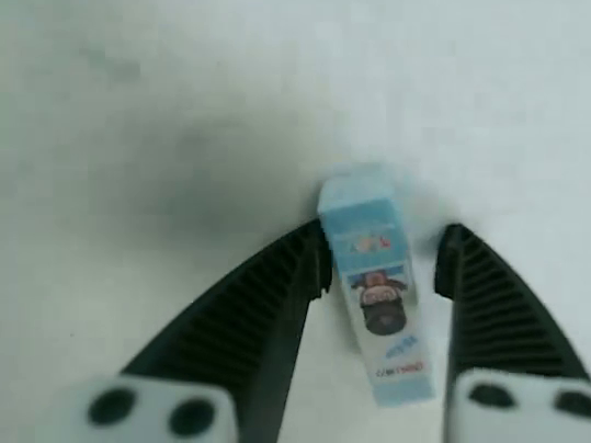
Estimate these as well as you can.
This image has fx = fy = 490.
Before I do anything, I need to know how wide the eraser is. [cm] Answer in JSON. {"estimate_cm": 1.5}
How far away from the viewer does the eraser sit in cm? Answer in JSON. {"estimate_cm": 10.0}
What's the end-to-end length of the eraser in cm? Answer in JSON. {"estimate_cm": 5.9}
